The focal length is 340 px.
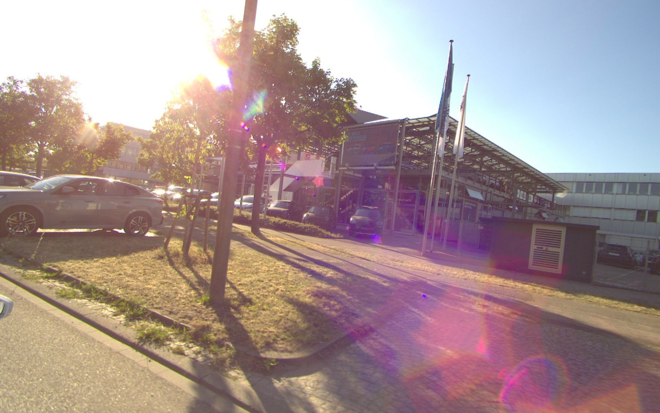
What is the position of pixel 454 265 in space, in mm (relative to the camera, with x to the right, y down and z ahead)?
(4292, 1681, 11820)

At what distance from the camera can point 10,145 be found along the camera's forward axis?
89.4ft

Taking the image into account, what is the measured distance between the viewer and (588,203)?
51494 mm

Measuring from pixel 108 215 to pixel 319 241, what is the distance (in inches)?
315

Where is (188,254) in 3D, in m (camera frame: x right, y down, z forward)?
(-3.01, 0.79, 7.16)

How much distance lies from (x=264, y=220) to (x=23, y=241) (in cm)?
1125

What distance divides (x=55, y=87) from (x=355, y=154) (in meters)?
21.4

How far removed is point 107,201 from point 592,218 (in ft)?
204

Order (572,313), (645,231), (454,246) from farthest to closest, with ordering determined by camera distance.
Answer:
(645,231), (454,246), (572,313)

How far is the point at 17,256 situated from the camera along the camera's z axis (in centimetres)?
602

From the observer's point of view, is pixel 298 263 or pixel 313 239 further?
pixel 313 239

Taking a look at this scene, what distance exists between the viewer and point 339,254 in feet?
36.5

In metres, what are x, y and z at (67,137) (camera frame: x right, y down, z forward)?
(-18.70, -5.31, 24.05)

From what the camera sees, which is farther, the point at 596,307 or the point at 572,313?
the point at 596,307

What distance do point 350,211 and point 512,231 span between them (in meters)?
23.3

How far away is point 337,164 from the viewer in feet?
99.6

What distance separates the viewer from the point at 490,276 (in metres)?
10.2

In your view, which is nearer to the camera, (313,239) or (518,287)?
(518,287)

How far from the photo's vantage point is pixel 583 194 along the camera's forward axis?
171 feet

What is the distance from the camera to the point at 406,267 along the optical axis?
9.84m

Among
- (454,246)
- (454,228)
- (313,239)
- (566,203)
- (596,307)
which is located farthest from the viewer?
(566,203)

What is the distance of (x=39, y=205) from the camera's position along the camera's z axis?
311 inches

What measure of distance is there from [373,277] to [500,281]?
4056 millimetres
